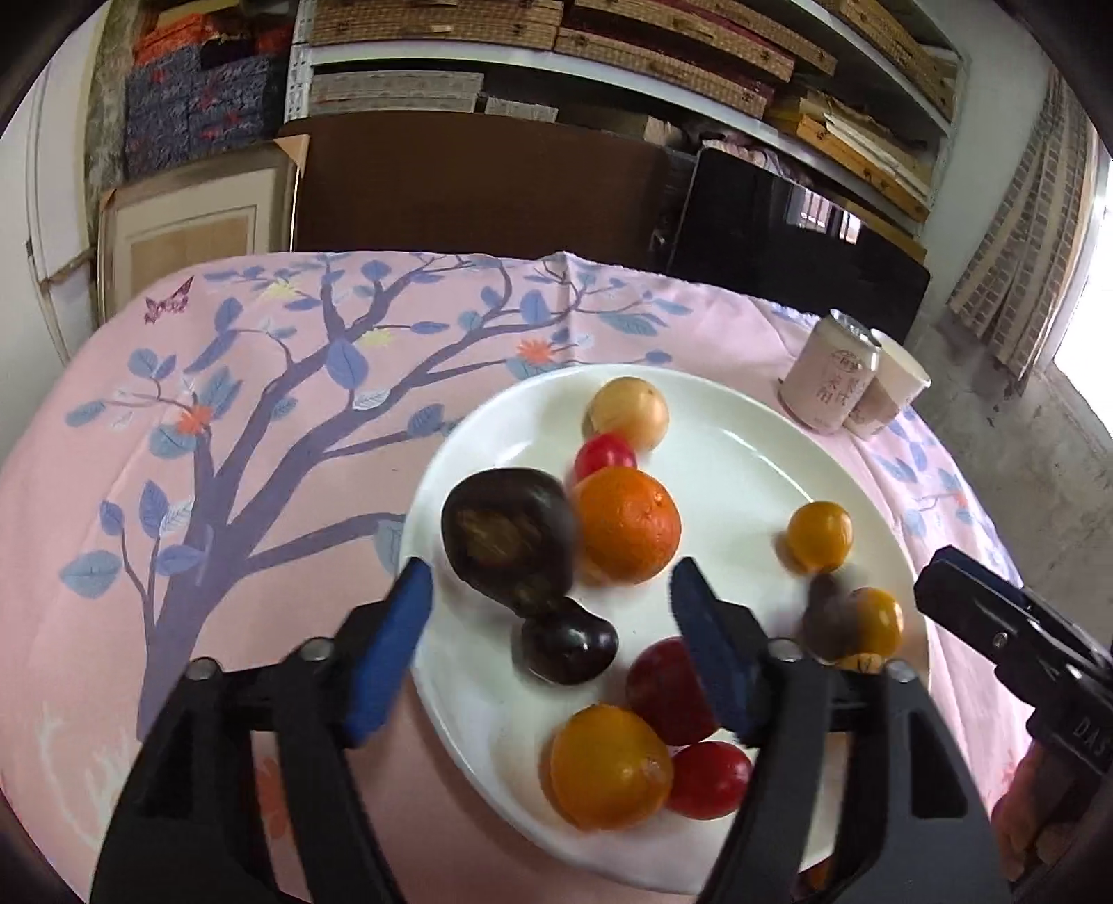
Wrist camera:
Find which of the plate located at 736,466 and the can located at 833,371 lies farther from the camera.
The can.

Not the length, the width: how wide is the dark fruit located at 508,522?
About 4.0 cm.

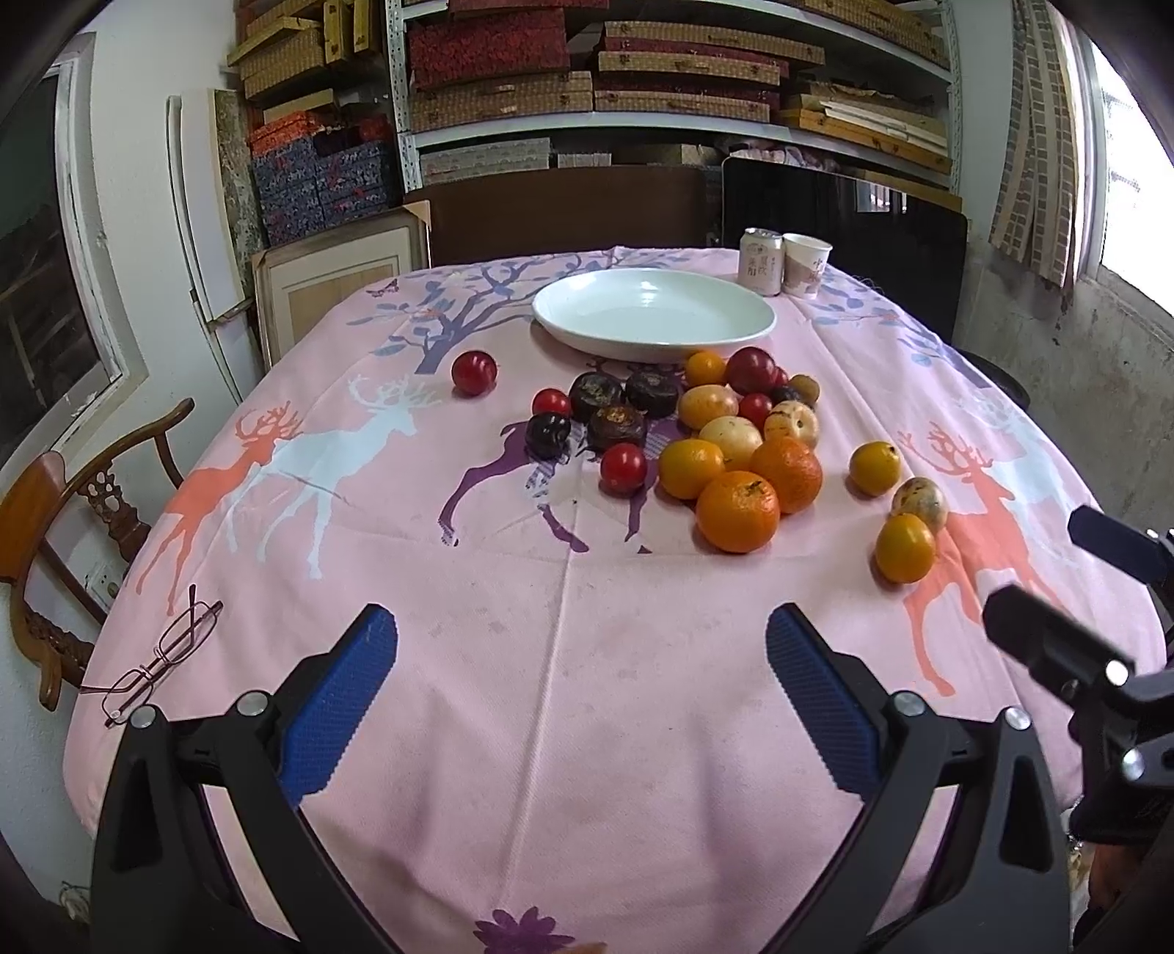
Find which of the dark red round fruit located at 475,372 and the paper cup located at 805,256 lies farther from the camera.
The paper cup.

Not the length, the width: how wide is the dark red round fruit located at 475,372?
About 3.9 cm.

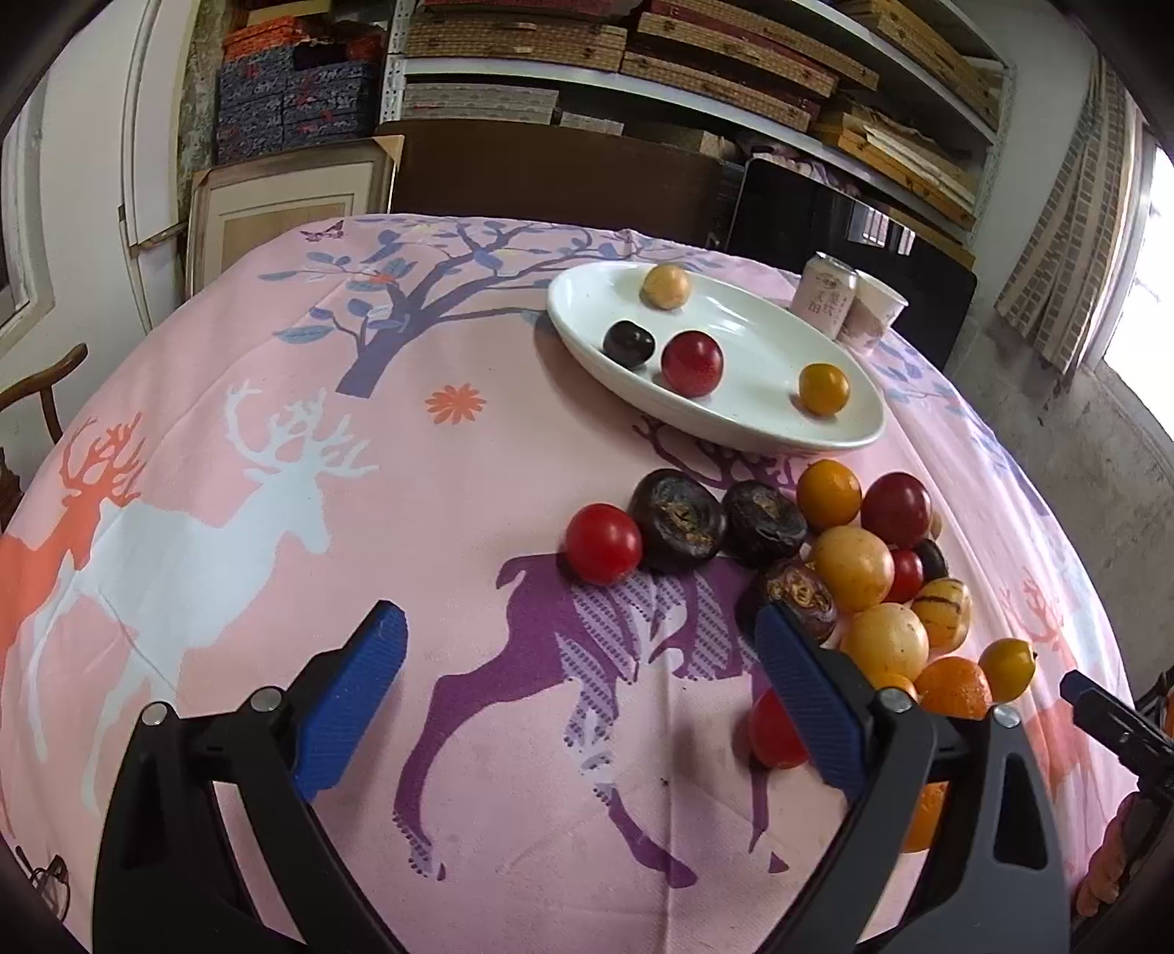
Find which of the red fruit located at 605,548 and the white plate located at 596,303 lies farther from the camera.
The white plate.

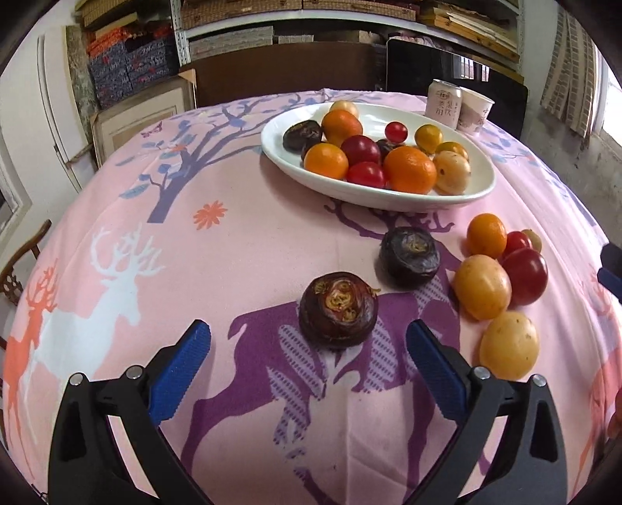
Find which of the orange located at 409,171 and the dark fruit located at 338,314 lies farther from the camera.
The orange.

